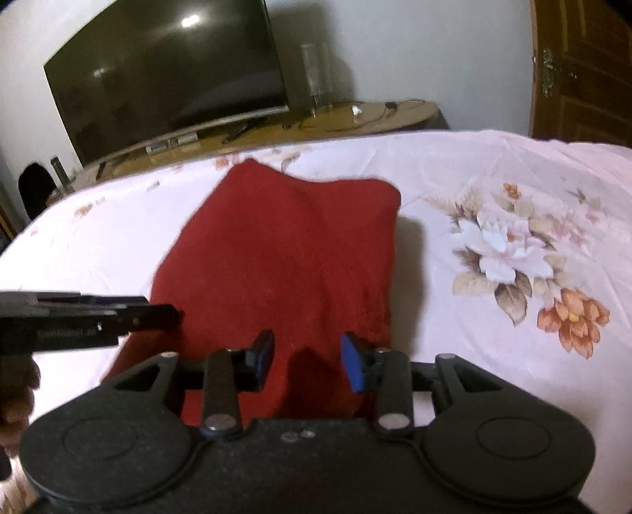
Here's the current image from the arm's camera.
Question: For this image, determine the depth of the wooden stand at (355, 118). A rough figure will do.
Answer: Roughly 843 millimeters from the viewpoint.

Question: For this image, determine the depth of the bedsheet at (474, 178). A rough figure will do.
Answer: Somewhere near 337 millimeters.

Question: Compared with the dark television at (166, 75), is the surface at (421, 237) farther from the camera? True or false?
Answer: False

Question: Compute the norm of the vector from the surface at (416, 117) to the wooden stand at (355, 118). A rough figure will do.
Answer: Close to 200 millimeters.

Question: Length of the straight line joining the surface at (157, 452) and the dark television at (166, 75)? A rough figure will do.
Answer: I get 1170 millimeters.

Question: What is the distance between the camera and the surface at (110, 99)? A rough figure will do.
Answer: It's about 878 millimeters away.

